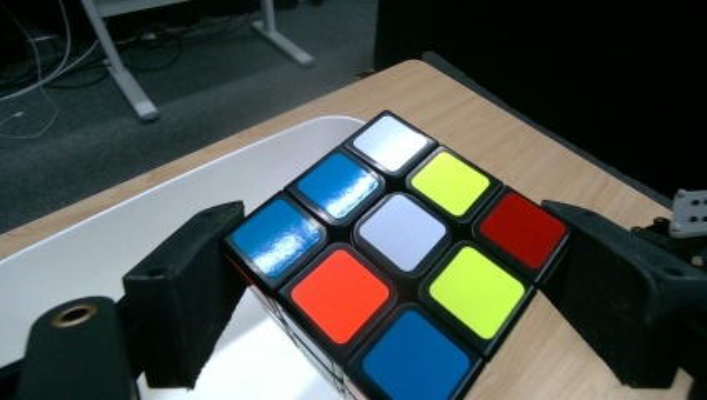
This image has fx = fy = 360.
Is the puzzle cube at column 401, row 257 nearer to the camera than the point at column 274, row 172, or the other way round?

the puzzle cube at column 401, row 257

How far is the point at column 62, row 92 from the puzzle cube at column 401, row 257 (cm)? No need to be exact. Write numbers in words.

one hundred ninety-one centimetres

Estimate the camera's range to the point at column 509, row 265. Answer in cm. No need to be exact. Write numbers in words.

seven centimetres

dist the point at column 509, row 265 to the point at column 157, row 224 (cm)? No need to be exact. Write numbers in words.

twenty-two centimetres

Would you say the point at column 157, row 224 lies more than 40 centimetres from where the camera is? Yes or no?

no

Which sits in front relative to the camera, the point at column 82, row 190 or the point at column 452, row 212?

the point at column 452, row 212

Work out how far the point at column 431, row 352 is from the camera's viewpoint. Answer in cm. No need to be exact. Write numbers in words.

six centimetres

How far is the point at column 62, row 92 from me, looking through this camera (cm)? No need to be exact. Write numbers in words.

one hundred forty-eight centimetres

